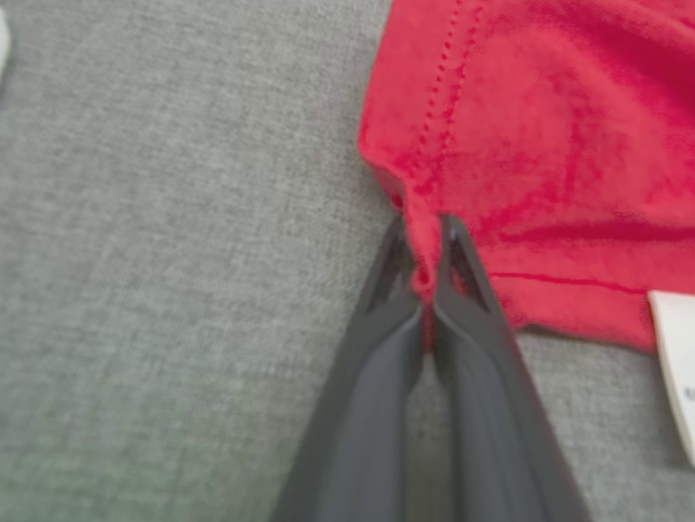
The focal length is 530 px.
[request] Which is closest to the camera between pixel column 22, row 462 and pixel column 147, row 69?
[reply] pixel column 22, row 462
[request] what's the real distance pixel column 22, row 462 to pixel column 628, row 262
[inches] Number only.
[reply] 4.0
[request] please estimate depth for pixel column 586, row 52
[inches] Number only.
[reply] 4.0
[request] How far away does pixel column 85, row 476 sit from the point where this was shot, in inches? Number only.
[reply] 3.1
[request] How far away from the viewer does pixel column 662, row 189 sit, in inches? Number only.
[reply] 3.9
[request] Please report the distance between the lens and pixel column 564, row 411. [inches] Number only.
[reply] 3.4
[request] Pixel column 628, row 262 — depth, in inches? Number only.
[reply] 3.8
